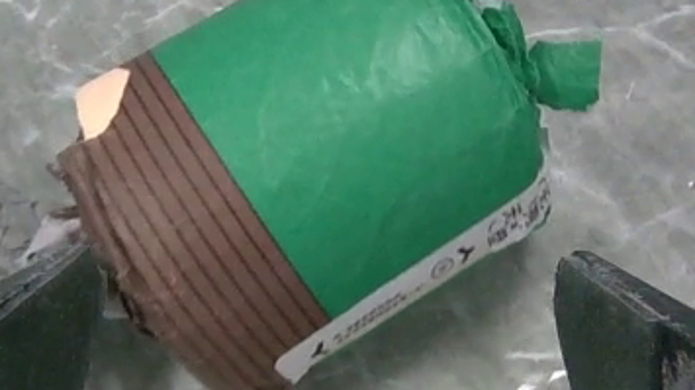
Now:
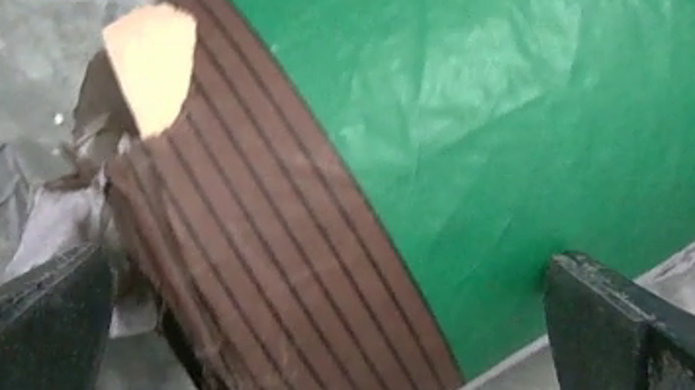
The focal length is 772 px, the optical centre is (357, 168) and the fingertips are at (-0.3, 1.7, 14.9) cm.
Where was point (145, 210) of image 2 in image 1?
[84, 188]
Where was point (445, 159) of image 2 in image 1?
[282, 140]
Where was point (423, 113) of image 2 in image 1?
[268, 110]
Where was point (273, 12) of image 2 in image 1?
[175, 59]
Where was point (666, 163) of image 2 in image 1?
[449, 134]
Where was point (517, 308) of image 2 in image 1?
[356, 252]
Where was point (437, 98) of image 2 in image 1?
[277, 100]
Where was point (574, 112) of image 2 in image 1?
[373, 103]
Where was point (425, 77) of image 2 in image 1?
[269, 87]
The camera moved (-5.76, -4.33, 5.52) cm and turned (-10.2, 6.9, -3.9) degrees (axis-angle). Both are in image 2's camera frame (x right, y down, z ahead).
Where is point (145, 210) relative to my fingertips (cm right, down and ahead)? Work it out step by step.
In image 1: (84, 188)
Lens distortion: small
Without the rotation = (84, 188) rotated by (10.2, -6.9, 3.9) degrees = (-27, 24)
Parallax in y = 24 - 210 = -186 px
Pixels from centre = 24 - 168 = -144 px
Depth = (focal length * move down - pixels from centre * move ahead) / parallax = (772 * (-4.33) - (-144) * 5.52) / (-186) = (-3342.76 - (-794.88)) / (-186) = -2547.88 / (-186) = 13.7 cm
Right of the camera = (x - centre x) * depth / focal length = (145 - 357) * 13.7 / 772 = -3.8 cm
Down from the camera = (y - centre y) * depth / focal length = (210 - 168) * 13.7 / 772 = 0.7 cm
Offset = (right, down, depth) - fingertips = (-3.8, 0.7, 13.7) - (-0.3, 1.7, 14.9) = (-3.5, -1.0, -1.2) cm
Between the fingers? maybe
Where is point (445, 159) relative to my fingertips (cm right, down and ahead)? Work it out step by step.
In image 1: (282, 140)
Lens distortion: small
Without the rotation = (282, 140) rotated by (10.2, -6.9, 3.9) degrees = (190, -11)
Parallax in x = 190 - 445 = -255 px
Pixels from centre = 190 - 357 = -167 px
Depth = (focal length * move right - pixels from centre * move ahead) / parallax = (772 * (-5.76) - (-167) * 5.52) / (-255) = (-4446.72 - (-921.84)) / (-255) = -3524.88 / (-255) = 13.8 cm
Right of the camera = (x - centre x) * depth / focal length = (445 - 357) * 13.8 / 772 = 1.6 cm
Down from the camera = (y - centre y) * depth / focal length = (159 - 168) * 13.8 / 772 = -0.2 cm
Offset = (right, down, depth) - fingertips = (1.6, -0.2, 13.8) - (-0.3, 1.7, 14.9) = (1.9, -1.9, -1.1) cm
Between the fingers? no
